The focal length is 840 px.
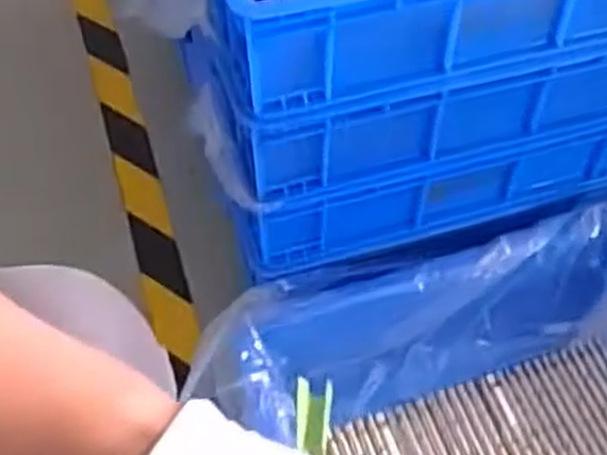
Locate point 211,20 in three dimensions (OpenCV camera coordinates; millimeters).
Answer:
(-70, -158, 632)

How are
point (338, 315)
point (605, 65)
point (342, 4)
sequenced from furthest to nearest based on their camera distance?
point (338, 315)
point (605, 65)
point (342, 4)

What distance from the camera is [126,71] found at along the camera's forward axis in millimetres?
1065

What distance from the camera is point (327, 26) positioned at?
528mm

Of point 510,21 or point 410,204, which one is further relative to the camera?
point 410,204

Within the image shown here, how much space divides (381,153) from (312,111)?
92 millimetres

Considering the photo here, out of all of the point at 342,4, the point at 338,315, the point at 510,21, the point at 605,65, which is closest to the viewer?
the point at 342,4

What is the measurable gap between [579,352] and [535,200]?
155 mm

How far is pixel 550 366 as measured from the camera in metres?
0.812

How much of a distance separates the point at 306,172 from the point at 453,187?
182mm

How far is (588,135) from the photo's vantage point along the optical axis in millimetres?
735

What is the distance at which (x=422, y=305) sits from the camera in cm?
76.5

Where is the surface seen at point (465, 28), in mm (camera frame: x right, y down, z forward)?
(116, -142, 577)

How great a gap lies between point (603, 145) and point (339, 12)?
359 mm

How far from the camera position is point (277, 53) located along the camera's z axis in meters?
0.543

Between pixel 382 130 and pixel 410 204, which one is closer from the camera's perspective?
pixel 382 130

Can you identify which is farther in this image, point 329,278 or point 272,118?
point 329,278

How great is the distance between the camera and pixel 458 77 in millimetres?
615

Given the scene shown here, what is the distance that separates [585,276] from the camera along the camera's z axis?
0.811 meters

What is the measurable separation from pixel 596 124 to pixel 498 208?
0.127m

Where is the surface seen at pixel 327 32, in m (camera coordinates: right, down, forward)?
(0.016, -0.127, 0.533)

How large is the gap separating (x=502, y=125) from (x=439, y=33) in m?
0.141

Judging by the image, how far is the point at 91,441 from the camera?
0.296m
